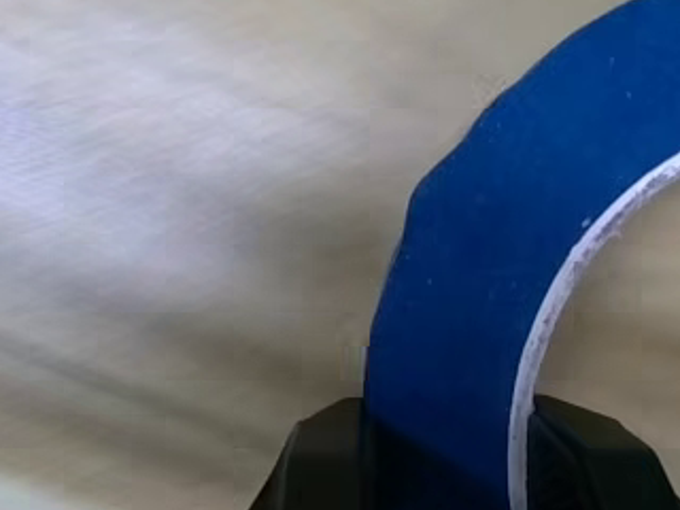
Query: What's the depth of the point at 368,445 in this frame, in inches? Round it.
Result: 3
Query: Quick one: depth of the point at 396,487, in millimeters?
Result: 91
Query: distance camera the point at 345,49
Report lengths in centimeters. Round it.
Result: 11
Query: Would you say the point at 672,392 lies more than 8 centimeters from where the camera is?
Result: yep
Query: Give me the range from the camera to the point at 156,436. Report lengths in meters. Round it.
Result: 0.11
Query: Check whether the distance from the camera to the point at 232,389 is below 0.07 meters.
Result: nope
